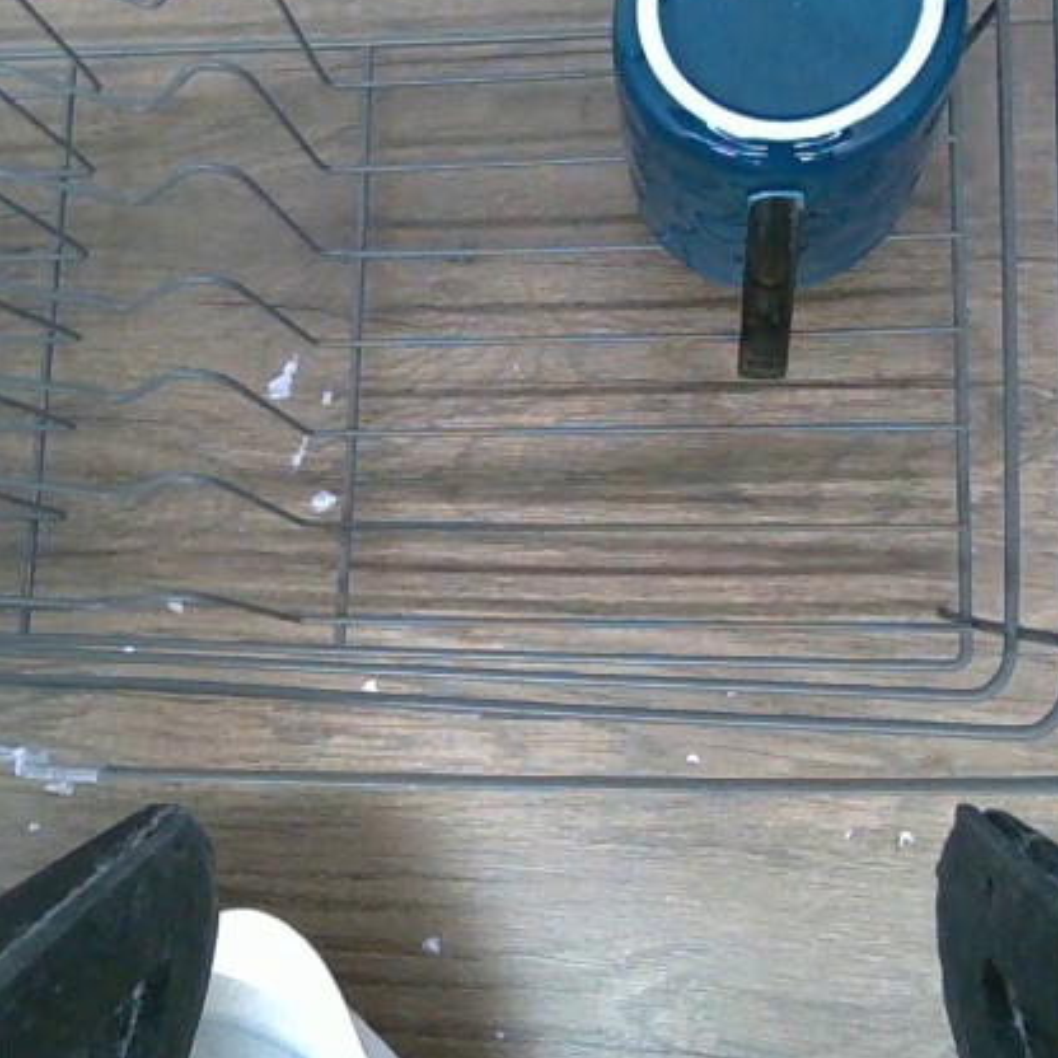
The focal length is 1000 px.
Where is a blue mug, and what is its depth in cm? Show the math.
Location: (787, 41)
Edge pixels: (626, 139), (929, 139)
Apparent span = 929 − 626 = 303 px
True span ≈ 7.3 cm
Depth = focal length × true span ÷ apparent span = 1000 × 7.3 ÷ 303 = 24.1 cm
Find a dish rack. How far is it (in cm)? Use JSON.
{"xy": [296, 395], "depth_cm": 34.7}
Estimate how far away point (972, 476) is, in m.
0.318
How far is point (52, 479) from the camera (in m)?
0.355
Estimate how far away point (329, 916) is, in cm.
32.7
